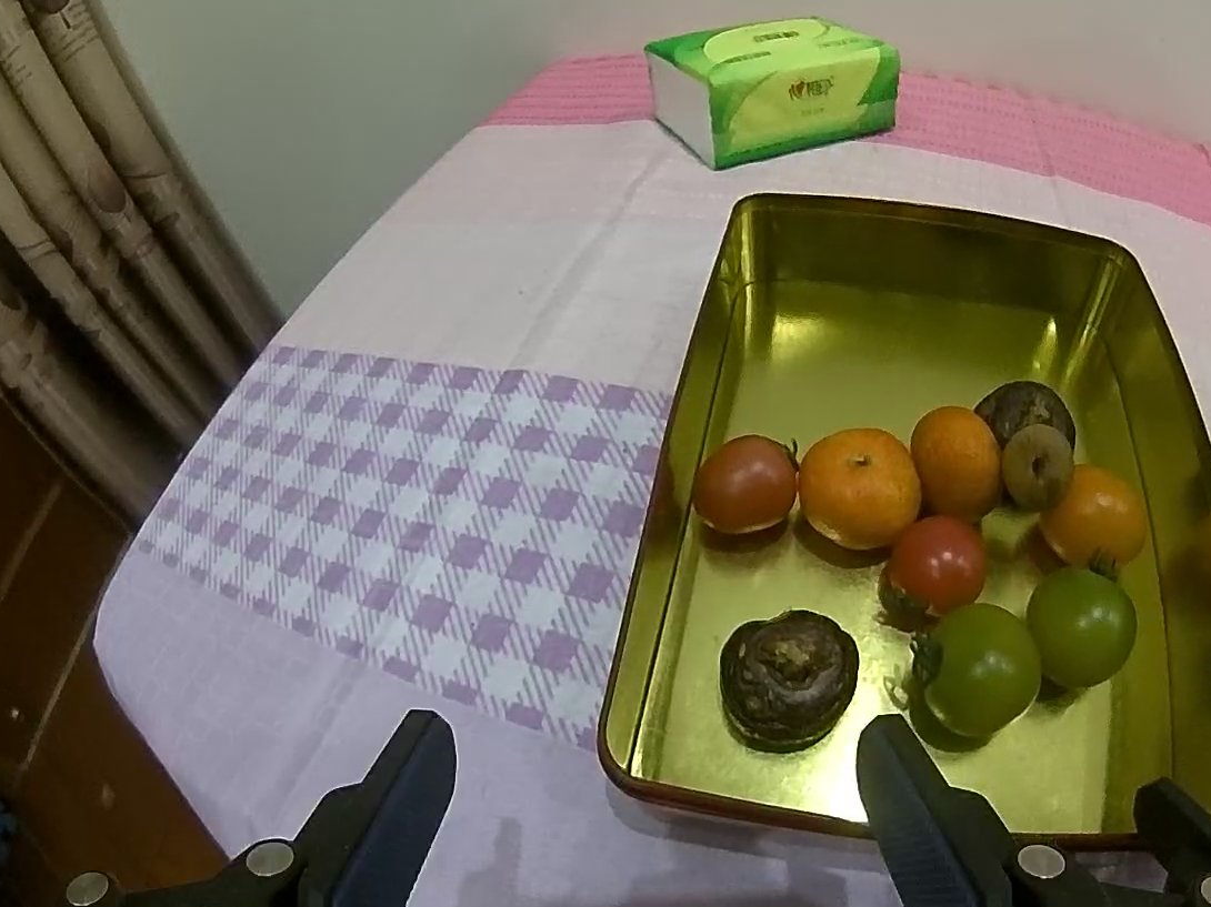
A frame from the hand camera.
Regardless of apparent size in the photo, which is smaller, the green tissue pack or the dark wrinkled fruit at (788, 671)?
=> the dark wrinkled fruit
Seen from the camera, does the dark wrinkled fruit at (788, 671) have to move closer or farther to get over to the green tissue pack?
=> farther
one word, left or right: which side of the cloth at (404, 515) is the green tissue pack on in the picture?
=> right
